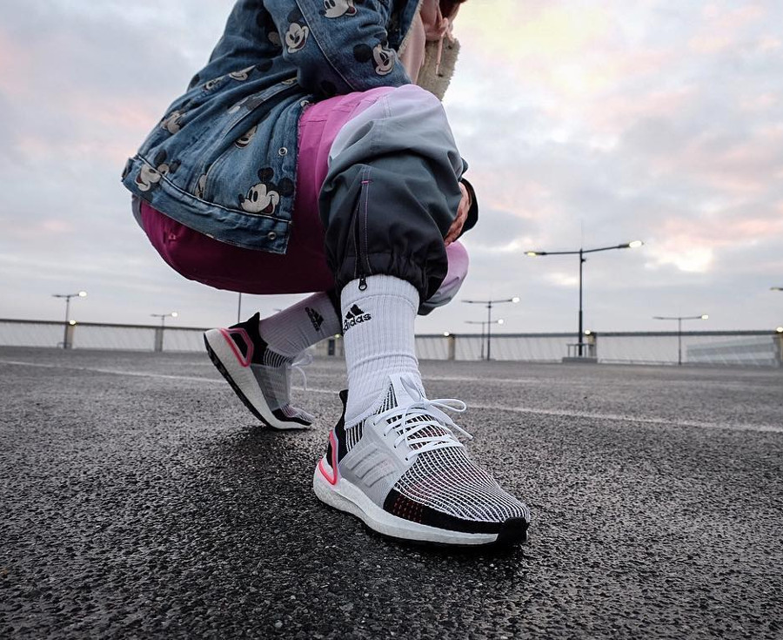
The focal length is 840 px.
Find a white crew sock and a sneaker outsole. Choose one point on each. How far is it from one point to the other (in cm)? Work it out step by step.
White crew sock: pixel (377, 340), depth ≈ 100.9 cm
Sneaker outsole: pixel (406, 527), depth ≈ 84.4 cm
Gap across the image ≈ 18.7 cm
Depth gap = 100.9 - 84.4 = 16.5 cm
Straight-line distance = √(gap across the image² + depth gap²) = √(18.7² + 16.5²) = 24.9 cm
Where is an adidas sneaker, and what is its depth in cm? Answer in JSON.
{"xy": [416, 474], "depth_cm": 90.2}
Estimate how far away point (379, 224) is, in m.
0.982
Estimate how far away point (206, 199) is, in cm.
115.5
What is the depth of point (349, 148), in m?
1.039
